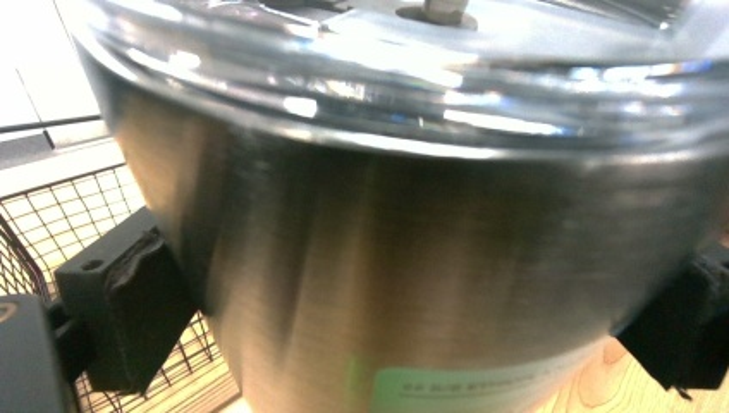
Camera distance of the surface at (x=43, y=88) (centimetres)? 180
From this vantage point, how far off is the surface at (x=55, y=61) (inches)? 76
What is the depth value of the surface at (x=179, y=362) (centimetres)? 24
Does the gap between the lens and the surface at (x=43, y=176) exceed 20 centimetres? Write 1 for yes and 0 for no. 1
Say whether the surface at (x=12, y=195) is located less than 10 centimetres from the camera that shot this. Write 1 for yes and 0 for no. 0
